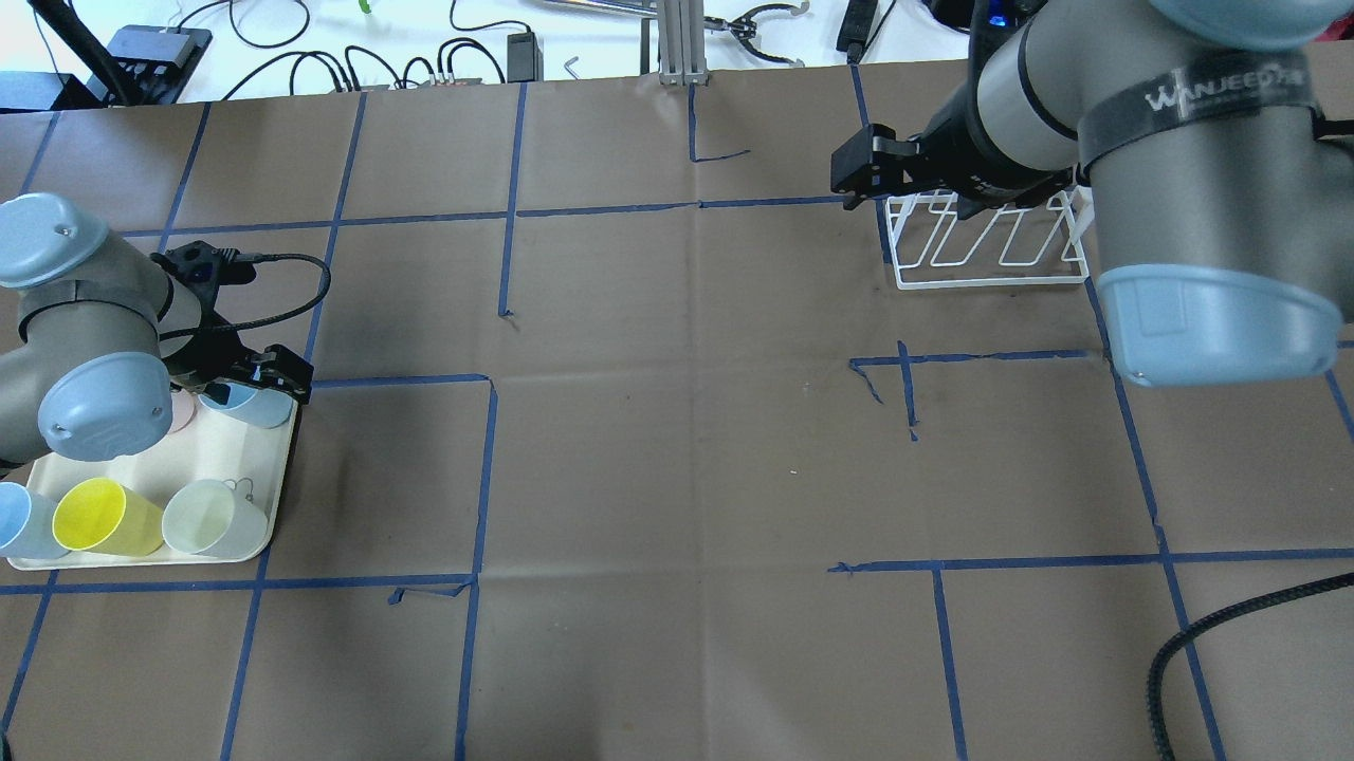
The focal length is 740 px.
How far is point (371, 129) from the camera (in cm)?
107.5
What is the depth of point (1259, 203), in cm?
26.7
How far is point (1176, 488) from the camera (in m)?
0.795
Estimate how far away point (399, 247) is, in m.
0.984
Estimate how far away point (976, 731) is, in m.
0.712
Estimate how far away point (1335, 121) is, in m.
0.284
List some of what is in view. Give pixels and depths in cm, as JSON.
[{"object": "yellow plastic cup", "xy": [95, 514], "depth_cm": 80.7}, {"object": "black power adapter", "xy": [526, 62], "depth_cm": 119.5}, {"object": "aluminium frame post", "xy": [681, 22], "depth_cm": 97.0}]
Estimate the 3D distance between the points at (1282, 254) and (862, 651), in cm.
57.7
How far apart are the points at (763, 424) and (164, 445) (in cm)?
70.7
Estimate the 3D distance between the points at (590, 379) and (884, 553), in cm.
38.6
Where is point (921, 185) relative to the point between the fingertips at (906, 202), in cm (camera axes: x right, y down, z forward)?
-1.6, 0.9, -8.6
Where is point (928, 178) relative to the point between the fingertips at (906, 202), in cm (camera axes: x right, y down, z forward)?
-1.2, 0.5, -8.8
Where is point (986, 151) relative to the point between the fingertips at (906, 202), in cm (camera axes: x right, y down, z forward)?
-0.5, 1.1, -16.2
